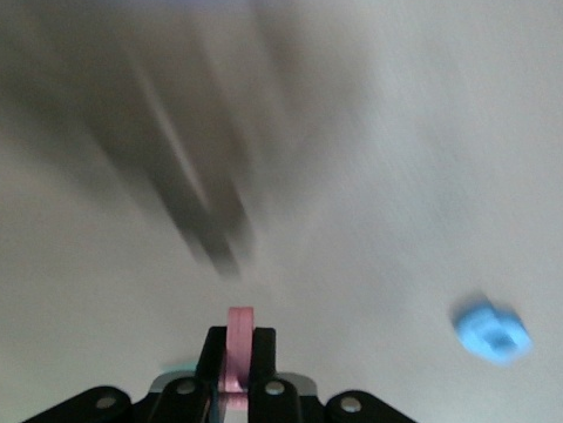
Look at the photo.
Estimate the distance from the camera to the spot at column 316, row 360. Use meters. Answer in a sentence. -> The camera is 0.229 m from the spot at column 316, row 360.
depth from camera for the spot at column 116, row 382
Use meters. Tell me briefly. -> Roughly 0.243 m from the viewpoint.
The spot at column 477, row 84 is how far from the camera, in meters? Tell me briefly. -> Close to 0.140 m.
depth check: the spot at column 183, row 418 beyond the spot at column 366, row 133? -> Nope
